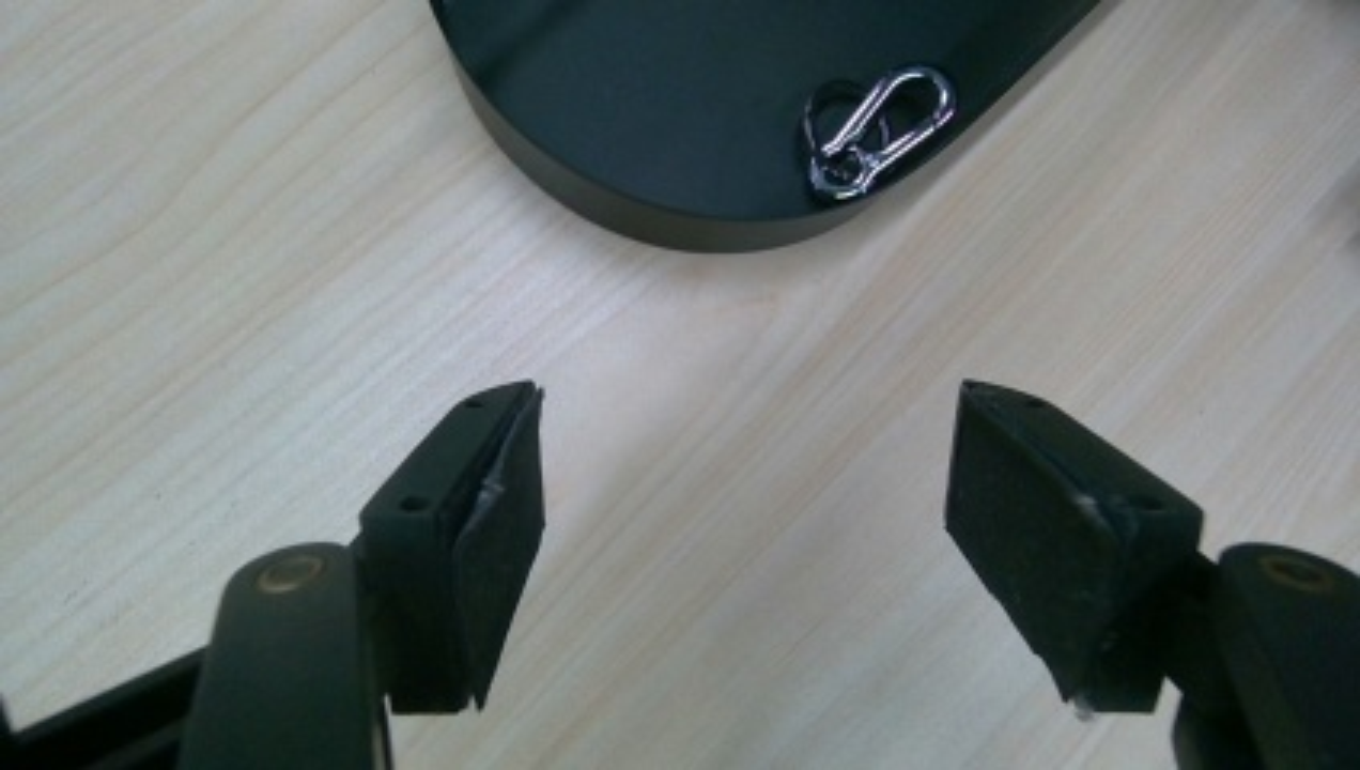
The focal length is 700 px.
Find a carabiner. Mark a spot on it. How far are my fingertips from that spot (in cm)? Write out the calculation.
Where the fingertips would meet: pixel (739, 431), depth ≈ 11.4 cm
Carabiner: pixel (848, 168), depth ≈ 19.6 cm
Ahead = object depth − fingertip depth = 19.6 − 11.4 = 8.2 cm
Right of the fingertips ≈ 3.8 cm
Down from the fingertips ≈ -6.9 cm
Distance = √(ahead² + right² + down²) = √(8.2² + 3.8² + (-6.9)²) = 11.4 cm
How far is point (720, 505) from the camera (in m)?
0.188
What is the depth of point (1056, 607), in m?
0.076
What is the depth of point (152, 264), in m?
0.175
